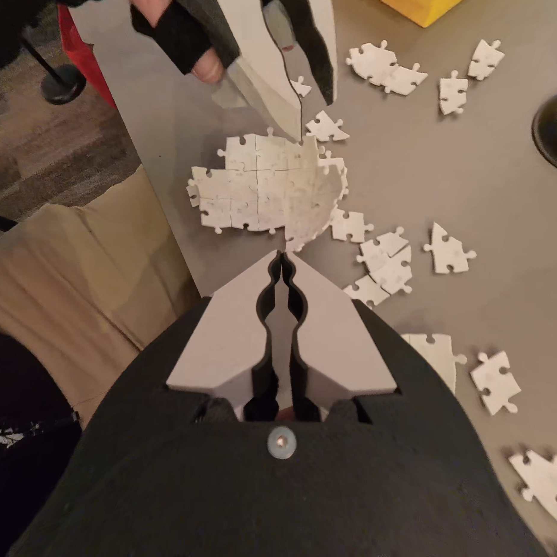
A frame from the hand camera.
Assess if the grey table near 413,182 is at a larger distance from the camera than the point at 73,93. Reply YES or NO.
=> NO
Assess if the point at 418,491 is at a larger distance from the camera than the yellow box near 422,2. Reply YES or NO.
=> NO
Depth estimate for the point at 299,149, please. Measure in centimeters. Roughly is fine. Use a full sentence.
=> Along the camera's viewing axis, the point at 299,149 is 19 centimeters out.
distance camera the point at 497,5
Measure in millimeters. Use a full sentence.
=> Seen from the camera, the point at 497,5 lies at a depth of 233 millimeters.
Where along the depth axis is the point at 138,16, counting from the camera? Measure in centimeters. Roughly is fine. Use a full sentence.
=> Along the camera's viewing axis, the point at 138,16 is 13 centimeters out.
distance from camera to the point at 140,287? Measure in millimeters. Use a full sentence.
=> From the lens, the point at 140,287 is about 281 millimeters away.
